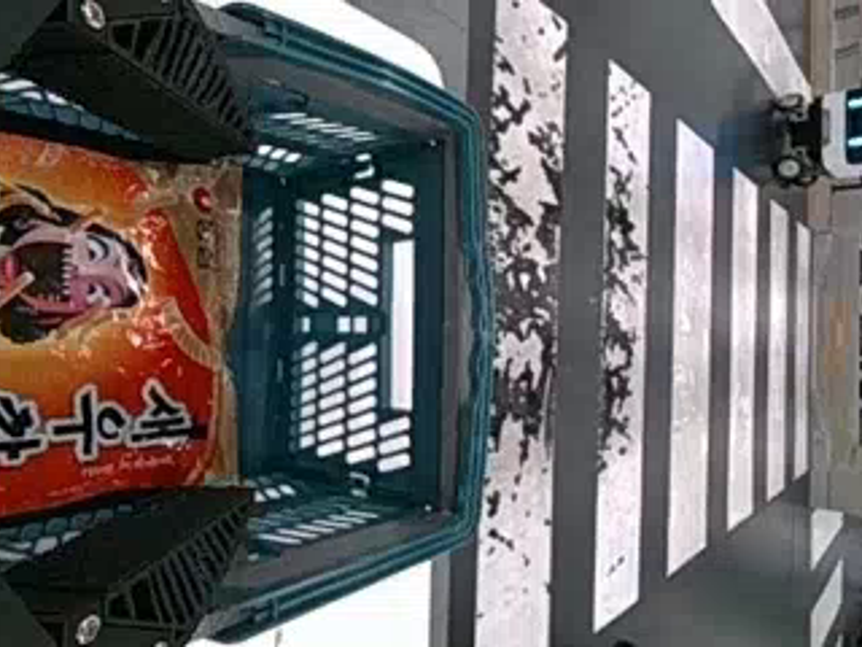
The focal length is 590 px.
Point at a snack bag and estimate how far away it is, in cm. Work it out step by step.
Position in the image: (111, 230)
Opposite edges: (109, 492), (111, 158)
Apparent span = √((111 − 109)² + (492 − 158)²) = 334 px
Physical span ≈ 15.1 cm
Depth = focal length × physical span ÷ apparent span = 590 × 15.1 ÷ 334 = 26.7 cm
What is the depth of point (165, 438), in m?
0.272
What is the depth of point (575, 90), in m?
2.123
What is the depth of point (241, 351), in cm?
34.6
